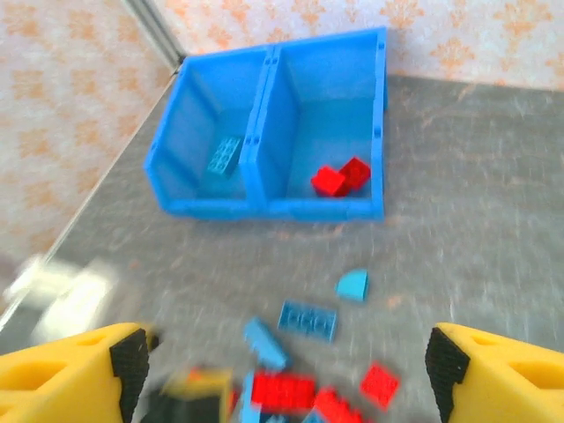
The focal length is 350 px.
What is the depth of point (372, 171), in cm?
36.8
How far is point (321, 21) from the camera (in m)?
0.536
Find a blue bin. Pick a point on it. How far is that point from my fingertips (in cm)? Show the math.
Where the fingertips would meet: at (286, 338), depth ≈ 9.3 cm
Blue bin: at (304, 101), depth ≈ 56.3 cm
Forward = object depth - fingertip depth = 56.3 - 9.3 = 47.0 cm
Right of the fingertips ≈ 3.1 cm
Down from the fingertips ≈ -21.0 cm
Total distance = sqrt(forward^2 + right^2 + down^2) = sqrt(47.0^2 + 3.1^2 + (-21.0)^2) = 51.6 cm
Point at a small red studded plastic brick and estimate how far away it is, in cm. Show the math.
Position in the image: (379, 385)
Edge pixels: (370, 399), (389, 373)
Apparent size = sqrt((389 - 370)^2 + (399 - 373)^2) = 32 px
Real size ≈ 3.2 cm
Distance from the camera = focal length * real size / apparent size = 350 * 3.2 / 32 = 35.0 cm
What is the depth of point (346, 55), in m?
0.480
